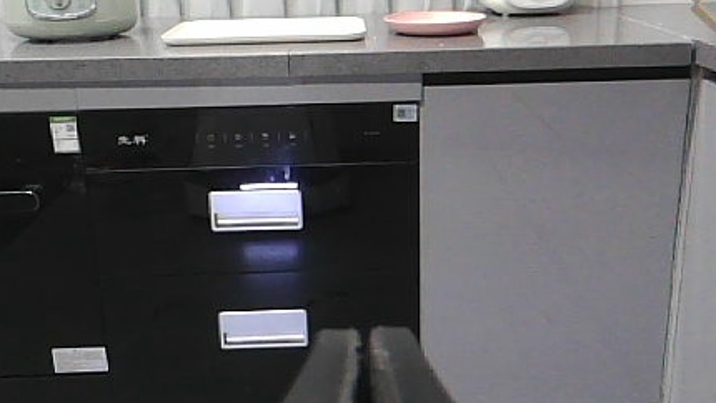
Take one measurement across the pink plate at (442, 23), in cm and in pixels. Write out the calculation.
Real size ~ 17.6 cm
Opposite edges: (387, 21), (478, 25)
Size in the image = sqrt((478 - 387)**2 + (25 - 21)**2) = 91 px
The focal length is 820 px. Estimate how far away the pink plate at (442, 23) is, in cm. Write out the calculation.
Distance from the camera = focal length * real size / size in the image = 820 * 17.6 / 91 = 158.6 cm
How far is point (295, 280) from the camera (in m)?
1.519
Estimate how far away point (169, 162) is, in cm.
144.1
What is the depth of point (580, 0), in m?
1.973
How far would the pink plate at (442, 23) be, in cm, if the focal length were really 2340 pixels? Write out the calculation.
Distance from the camera = focal length * real size / size in the image = 2340 * 17.6 / 91 = 452.6 cm
